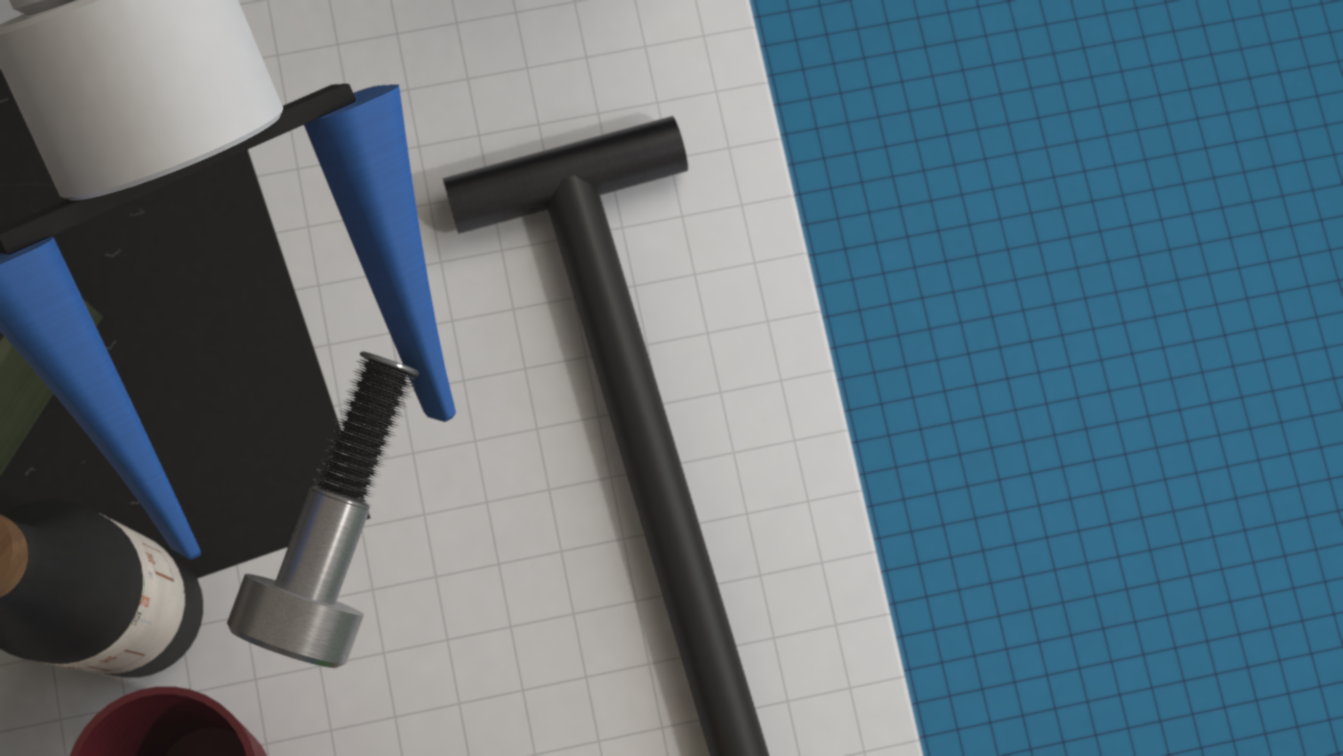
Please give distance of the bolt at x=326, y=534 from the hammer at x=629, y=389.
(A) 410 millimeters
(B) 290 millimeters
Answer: (B)
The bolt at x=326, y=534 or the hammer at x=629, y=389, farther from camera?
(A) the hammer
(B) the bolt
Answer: (A)
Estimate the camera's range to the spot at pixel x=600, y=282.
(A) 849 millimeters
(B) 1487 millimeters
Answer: (A)
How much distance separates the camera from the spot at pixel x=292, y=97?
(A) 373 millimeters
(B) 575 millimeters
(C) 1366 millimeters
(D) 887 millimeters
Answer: (D)
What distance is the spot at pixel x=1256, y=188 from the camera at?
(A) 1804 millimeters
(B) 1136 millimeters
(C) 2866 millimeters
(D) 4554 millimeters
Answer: (A)
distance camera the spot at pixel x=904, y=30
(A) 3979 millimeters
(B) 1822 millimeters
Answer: (B)
